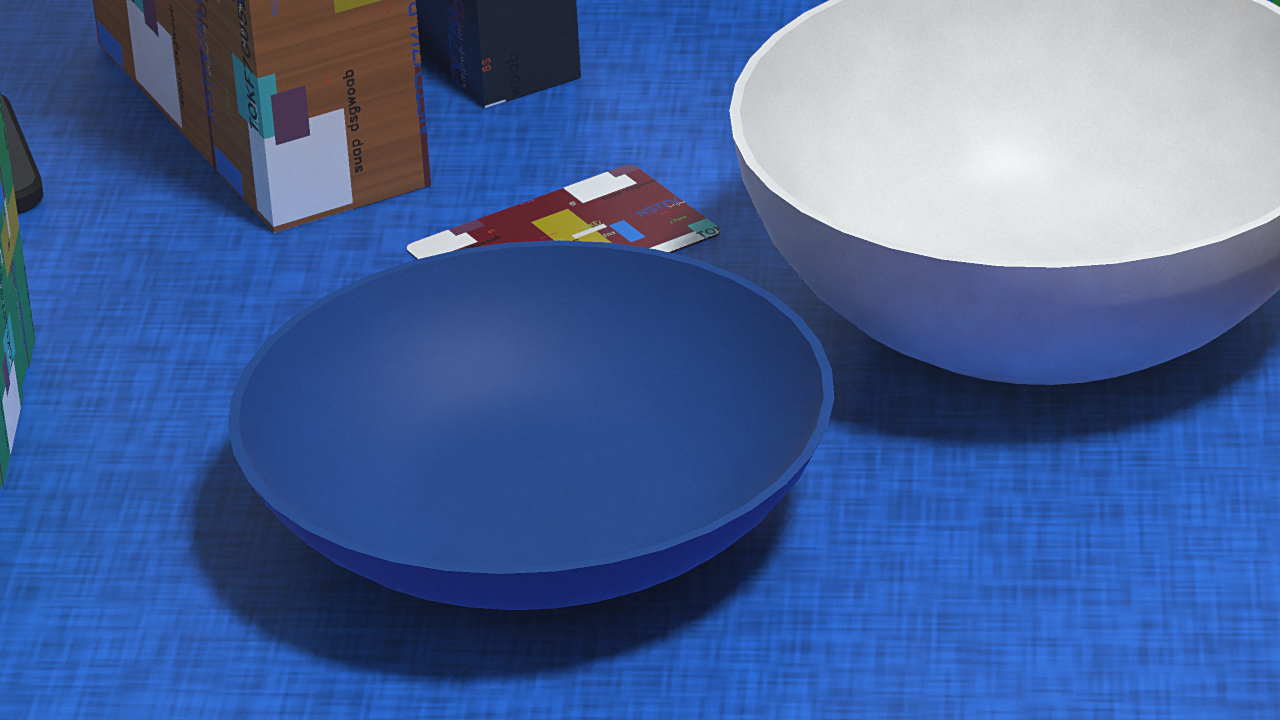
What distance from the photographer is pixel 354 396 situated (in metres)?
1.29

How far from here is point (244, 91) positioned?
4.561ft

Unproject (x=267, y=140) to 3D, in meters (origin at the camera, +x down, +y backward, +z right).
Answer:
(-0.069, -1.387, -0.117)

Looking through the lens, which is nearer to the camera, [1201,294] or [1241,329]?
[1201,294]

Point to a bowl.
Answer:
[1023, 175]

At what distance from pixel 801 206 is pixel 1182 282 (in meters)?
0.11

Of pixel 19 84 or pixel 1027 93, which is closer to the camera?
pixel 1027 93

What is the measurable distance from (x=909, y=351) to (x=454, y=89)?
0.835ft

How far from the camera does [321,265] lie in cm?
138.8

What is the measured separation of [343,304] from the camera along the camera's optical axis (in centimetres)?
129.6

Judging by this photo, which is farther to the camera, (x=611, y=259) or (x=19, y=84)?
(x=19, y=84)

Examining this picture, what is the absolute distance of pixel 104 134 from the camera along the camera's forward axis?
1.47 meters

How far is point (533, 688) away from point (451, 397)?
0.440 ft

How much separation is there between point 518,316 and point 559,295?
1.4 cm

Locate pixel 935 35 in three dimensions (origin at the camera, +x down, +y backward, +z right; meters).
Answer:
(-0.102, -1.389, 0.093)

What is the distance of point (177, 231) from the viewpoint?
1.41m

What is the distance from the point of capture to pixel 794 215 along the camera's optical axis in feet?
4.16

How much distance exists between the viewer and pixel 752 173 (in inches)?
50.58
